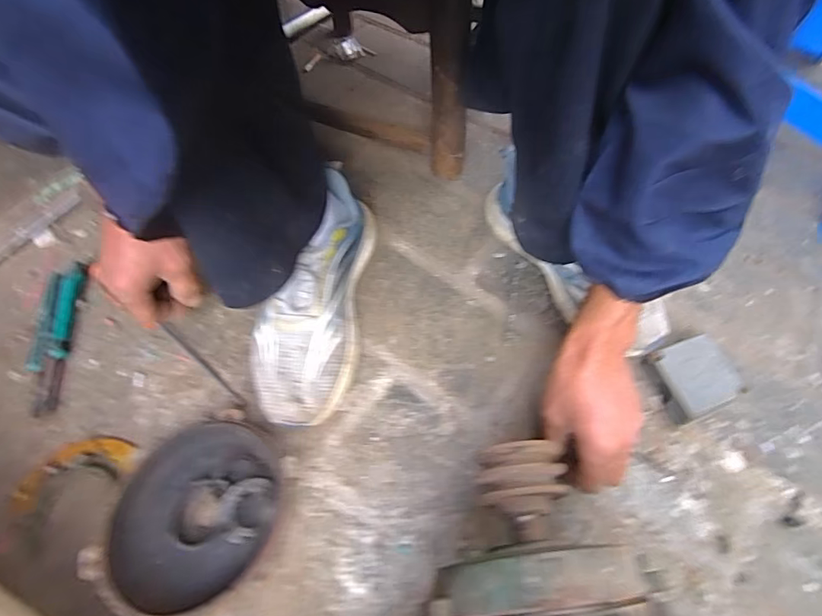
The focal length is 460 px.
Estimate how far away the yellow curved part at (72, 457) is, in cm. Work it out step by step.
Endpoints: (11, 497), (138, 446)
Actual size ≈ 12.8 cm
Apparent size = √((138 − 11)² + (497 − 446)²) = 137 px
Depth = focal length × actual size ÷ apparent size = 460 × 12.8 ÷ 137 = 43.0 cm
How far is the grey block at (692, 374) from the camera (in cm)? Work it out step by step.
Endpoints: (676, 340), (712, 414)
Actual size ≈ 8.5 cm
Apparent size = √((712 − 676)² + (414 − 340)²) = 82 px
Depth = focal length × actual size ÷ apparent size = 460 × 8.5 ÷ 82 = 47.7 cm
